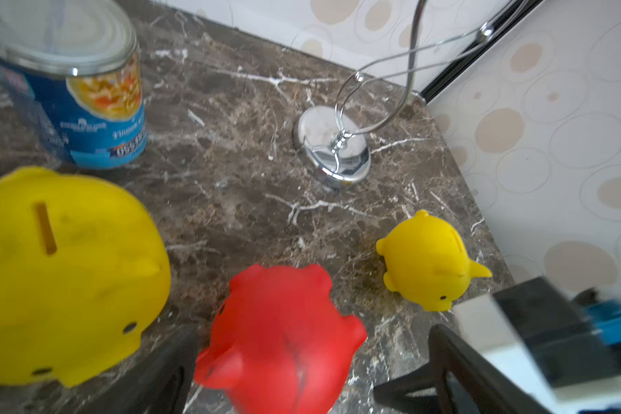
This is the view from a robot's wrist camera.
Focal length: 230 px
### how much do we shift the wrist sideways to center the fingers on the half-hidden yellow piggy bank at (432, 269)
A rough figure will do. Spell it out.
one hundred forty-five millimetres right

### Align with the blue-labelled soup can at (59, 47): left or right?
left

### In this image, is the red piggy bank at (278, 355) less than 30 millimetres from the tips of the fingers?
no

### Measured only along the gripper's pointing direction, how far away from the fingertips is the blue-labelled soup can at (59, 47)? A rough figure will do. Spell it out.
one hundred nine millimetres

### quick one: wrist camera frame, up or down for the fingers to point at the blue-labelled soup can at (59, 47)
up

